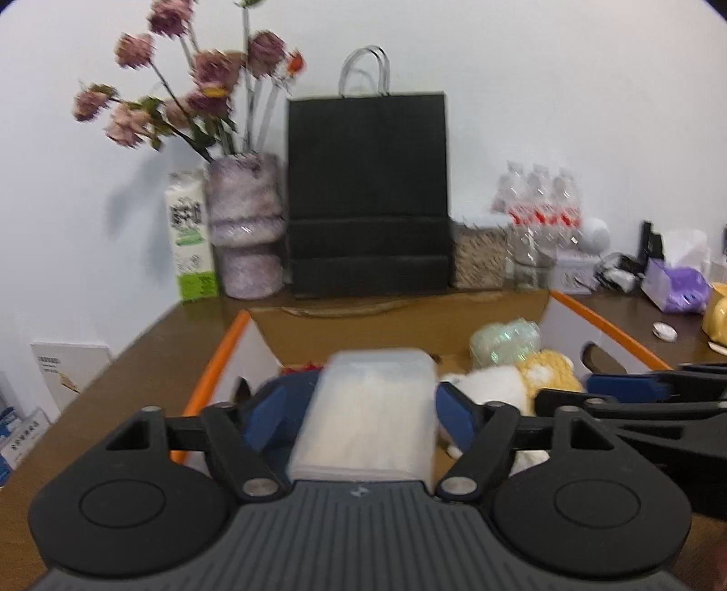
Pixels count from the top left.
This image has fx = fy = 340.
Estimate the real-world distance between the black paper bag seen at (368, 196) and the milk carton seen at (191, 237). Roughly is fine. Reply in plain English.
They're about 31 centimeters apart.
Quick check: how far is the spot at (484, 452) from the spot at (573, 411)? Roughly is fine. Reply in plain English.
Best guess: 4 centimeters.
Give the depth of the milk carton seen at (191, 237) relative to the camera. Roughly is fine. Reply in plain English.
It's roughly 54 centimeters from the lens.
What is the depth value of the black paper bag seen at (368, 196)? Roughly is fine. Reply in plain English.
It's 51 centimeters away.
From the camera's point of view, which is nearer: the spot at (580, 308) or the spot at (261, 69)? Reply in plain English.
The spot at (580, 308), I think.
